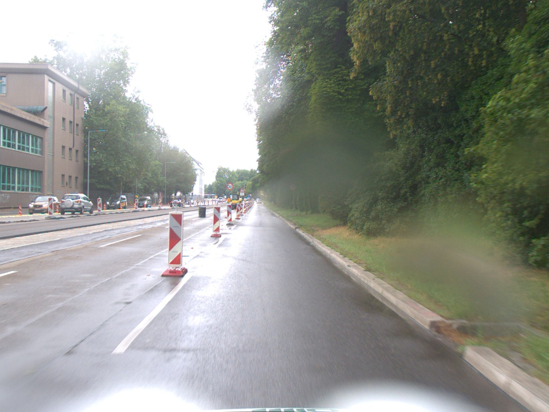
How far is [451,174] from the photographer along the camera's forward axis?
1780 cm

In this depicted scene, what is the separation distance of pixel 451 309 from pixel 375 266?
15.6 ft

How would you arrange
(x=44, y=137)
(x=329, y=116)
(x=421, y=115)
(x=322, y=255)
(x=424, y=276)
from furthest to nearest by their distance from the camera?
(x=44, y=137) > (x=329, y=116) > (x=421, y=115) > (x=322, y=255) > (x=424, y=276)

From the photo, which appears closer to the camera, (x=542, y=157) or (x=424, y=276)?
(x=424, y=276)

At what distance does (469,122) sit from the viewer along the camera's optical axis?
17058 mm

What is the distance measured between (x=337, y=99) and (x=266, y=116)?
1972cm

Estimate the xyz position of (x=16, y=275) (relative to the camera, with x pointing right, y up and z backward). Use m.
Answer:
(-4.68, -1.19, -10.00)

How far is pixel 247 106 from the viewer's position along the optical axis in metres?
46.9

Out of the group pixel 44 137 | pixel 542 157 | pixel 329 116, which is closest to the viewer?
pixel 542 157

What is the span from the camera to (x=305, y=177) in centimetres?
5227

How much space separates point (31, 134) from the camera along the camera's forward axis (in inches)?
2504

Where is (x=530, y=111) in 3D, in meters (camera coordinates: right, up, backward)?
(4.74, 1.67, -10.32)

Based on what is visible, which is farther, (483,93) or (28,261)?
(483,93)

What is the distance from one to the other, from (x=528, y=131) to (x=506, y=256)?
103 inches

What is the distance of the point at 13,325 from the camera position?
6.12 m

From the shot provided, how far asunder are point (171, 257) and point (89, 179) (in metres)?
69.0

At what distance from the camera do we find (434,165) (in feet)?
61.8

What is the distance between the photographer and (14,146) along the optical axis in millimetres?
60183

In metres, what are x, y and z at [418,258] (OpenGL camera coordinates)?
(3.14, -1.09, -12.12)

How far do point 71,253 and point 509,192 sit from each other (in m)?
10.4

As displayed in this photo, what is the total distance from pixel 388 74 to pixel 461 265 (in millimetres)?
9153

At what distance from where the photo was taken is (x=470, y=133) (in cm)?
1700

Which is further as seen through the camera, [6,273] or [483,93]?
[483,93]
